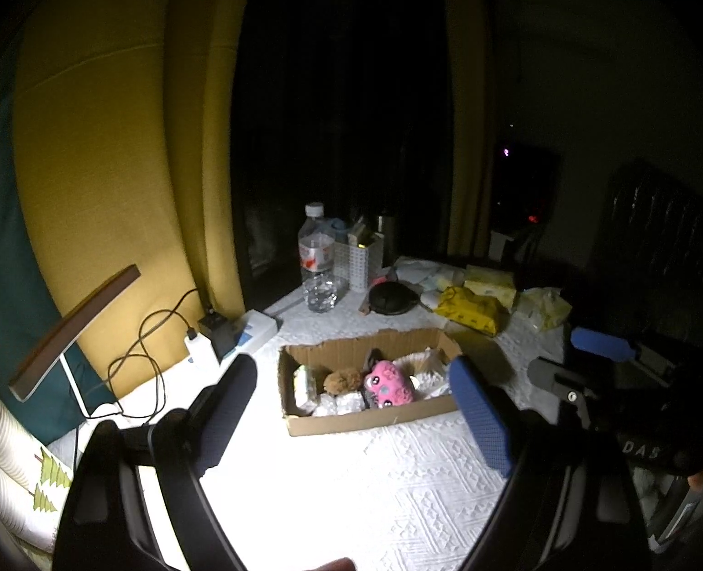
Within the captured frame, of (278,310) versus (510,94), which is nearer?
(278,310)

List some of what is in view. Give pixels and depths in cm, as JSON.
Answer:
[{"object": "pale packet", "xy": [302, 382], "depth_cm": 36.3}]

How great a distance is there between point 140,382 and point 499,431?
501mm

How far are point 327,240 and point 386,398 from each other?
298 millimetres

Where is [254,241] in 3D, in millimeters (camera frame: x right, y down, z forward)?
(-276, -127, 762)

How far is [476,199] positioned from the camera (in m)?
0.89

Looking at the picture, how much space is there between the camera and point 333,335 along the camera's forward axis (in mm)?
522

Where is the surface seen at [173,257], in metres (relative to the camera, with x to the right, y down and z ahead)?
(-0.243, -0.039, 0.326)

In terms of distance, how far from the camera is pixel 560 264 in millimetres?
1717

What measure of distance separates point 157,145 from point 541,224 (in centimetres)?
207.2

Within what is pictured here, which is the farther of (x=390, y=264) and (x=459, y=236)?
(x=459, y=236)

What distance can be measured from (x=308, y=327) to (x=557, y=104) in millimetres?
2116

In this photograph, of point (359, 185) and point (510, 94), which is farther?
point (510, 94)

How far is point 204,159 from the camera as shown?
293 millimetres

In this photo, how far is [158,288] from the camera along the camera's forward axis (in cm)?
32.5

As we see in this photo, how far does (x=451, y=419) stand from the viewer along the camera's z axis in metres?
0.36

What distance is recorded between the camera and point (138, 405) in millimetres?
322

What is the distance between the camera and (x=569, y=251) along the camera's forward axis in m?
1.65
